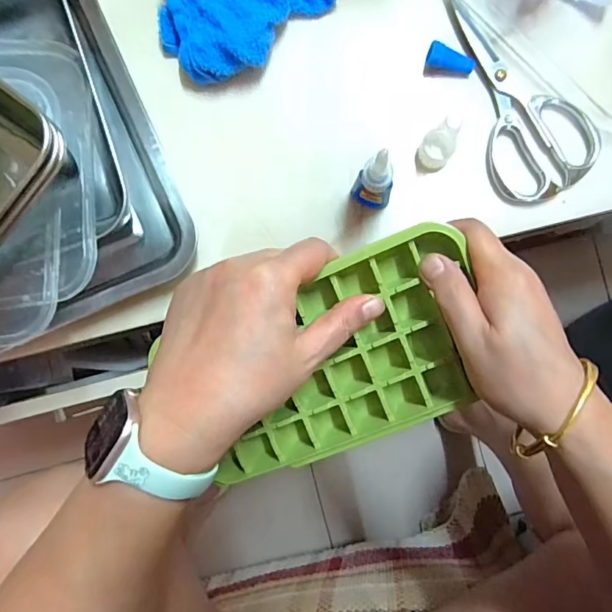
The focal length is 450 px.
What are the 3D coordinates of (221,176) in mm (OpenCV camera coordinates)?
(-66, -104, 376)

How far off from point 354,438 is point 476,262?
13.4cm

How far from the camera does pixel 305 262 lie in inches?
10.02

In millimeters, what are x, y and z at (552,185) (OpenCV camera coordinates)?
(205, -99, 361)

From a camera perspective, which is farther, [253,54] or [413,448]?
[413,448]

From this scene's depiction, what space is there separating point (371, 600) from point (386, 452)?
0.959ft

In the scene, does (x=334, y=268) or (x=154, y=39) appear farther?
(x=154, y=39)

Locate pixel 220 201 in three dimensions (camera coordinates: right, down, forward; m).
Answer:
(-0.067, -0.084, 0.373)

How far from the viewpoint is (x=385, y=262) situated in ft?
0.953

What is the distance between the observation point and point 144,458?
0.731 feet

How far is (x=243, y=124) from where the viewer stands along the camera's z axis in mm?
384

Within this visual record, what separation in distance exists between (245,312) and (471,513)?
577mm

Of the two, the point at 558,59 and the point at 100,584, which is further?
the point at 558,59

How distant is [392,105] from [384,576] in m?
0.557

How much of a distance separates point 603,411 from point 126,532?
256mm

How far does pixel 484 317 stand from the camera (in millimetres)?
237

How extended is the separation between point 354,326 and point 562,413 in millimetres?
121

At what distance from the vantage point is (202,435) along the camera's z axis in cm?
22.5

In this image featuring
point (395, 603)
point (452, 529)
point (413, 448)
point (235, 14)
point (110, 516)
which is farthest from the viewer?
point (413, 448)

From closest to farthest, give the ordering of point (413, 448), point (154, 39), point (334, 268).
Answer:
point (334, 268)
point (154, 39)
point (413, 448)

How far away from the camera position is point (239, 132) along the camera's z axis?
38.3 centimetres

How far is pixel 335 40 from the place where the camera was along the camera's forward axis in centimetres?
38.7

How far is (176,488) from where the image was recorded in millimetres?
229
